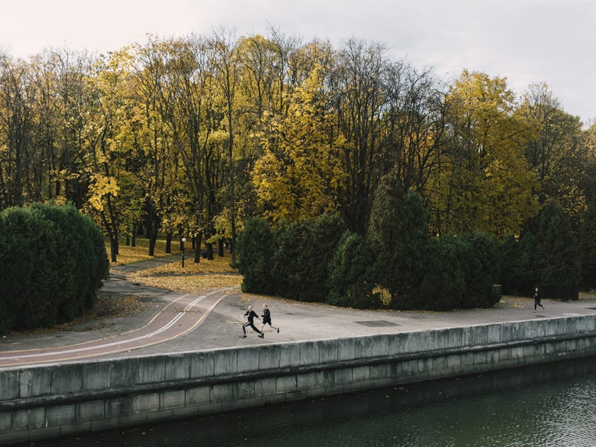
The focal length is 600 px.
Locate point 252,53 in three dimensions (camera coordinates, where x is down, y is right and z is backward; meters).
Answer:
(-14.14, -3.75, -50.27)

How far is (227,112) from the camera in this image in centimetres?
4965

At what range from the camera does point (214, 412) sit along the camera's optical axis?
18.6 meters

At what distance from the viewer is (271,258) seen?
34.8 meters

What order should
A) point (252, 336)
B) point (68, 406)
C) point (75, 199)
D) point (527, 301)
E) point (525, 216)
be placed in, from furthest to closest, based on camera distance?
point (75, 199), point (525, 216), point (527, 301), point (252, 336), point (68, 406)

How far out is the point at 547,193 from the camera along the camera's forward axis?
176 ft

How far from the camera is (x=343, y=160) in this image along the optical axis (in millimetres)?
41916

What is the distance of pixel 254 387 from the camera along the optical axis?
19.3 meters

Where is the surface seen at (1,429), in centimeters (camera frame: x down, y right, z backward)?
(526, -757, -1560)

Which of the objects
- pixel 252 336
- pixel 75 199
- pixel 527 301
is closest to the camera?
pixel 252 336

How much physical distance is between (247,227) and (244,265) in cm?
225

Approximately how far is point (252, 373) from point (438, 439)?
5980 mm

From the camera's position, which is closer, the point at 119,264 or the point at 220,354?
the point at 220,354

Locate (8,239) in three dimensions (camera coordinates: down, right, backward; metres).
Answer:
(0.61, -10.84, -22.83)

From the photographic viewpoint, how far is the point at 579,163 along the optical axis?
189 feet

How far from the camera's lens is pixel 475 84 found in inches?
1804

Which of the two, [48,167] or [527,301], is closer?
[527,301]

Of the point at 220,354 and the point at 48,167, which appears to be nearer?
the point at 220,354

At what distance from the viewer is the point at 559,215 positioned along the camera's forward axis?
39.2m

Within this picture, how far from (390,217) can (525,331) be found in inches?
375

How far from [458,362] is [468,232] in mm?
20087

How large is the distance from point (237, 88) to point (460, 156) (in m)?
19.8

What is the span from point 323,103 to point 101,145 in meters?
20.9
